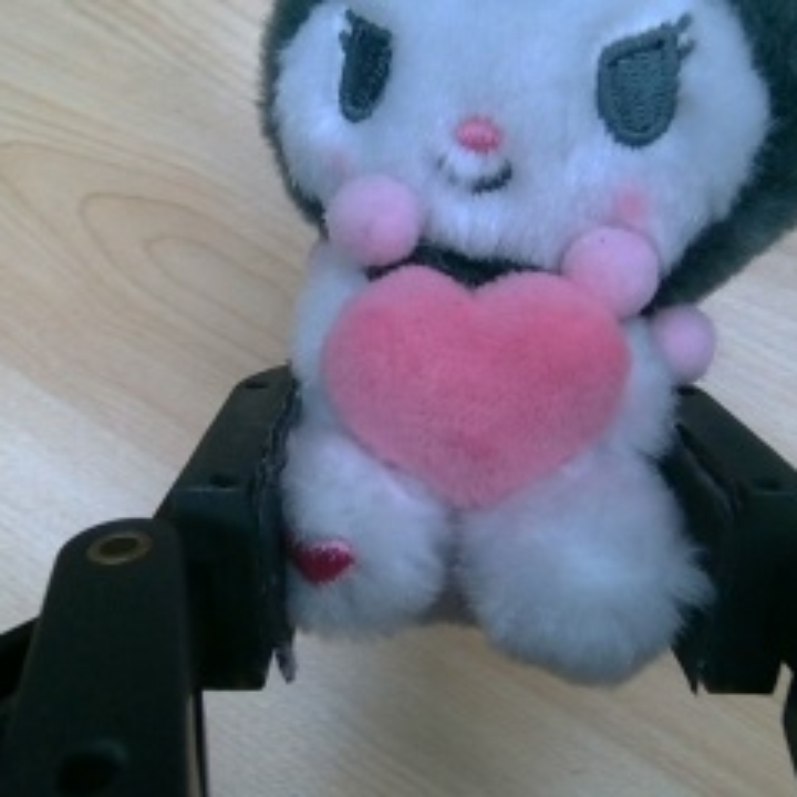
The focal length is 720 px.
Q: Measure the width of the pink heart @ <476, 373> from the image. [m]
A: Roughly 0.029 meters.
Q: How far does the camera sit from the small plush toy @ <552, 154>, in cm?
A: I'd estimate 7.6 centimeters.
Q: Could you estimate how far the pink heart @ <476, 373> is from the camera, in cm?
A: That's 7.6 centimeters.
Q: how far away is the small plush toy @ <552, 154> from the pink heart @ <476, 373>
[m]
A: approx 0.025 meters
